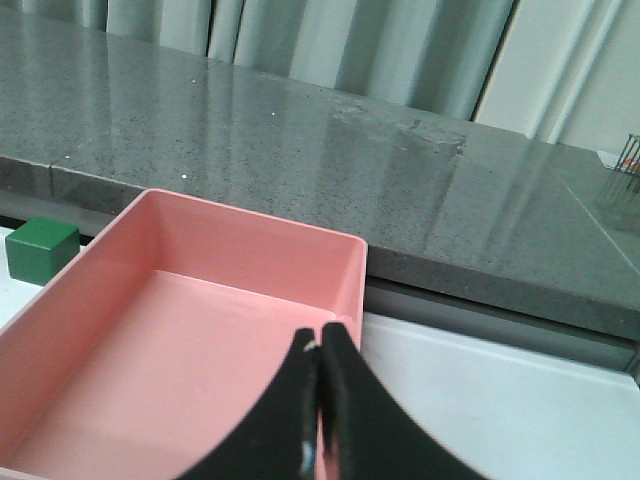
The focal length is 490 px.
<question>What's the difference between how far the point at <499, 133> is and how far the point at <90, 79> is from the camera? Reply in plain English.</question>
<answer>Just about 261 millimeters.</answer>
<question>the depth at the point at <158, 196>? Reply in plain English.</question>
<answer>About 519 millimeters from the camera.</answer>
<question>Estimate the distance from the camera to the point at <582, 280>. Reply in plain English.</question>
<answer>564 millimeters from the camera.</answer>
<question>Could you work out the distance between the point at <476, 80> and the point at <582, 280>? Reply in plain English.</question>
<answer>My estimate is 661 millimeters.</answer>
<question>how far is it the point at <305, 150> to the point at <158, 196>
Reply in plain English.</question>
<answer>Estimated: 283 millimeters.</answer>
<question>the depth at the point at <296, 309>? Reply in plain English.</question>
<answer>It's roughly 554 millimeters from the lens.</answer>
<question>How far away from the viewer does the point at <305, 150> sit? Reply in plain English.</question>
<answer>Approximately 745 millimeters.</answer>
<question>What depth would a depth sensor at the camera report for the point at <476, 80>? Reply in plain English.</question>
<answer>Estimated at 1095 millimeters.</answer>
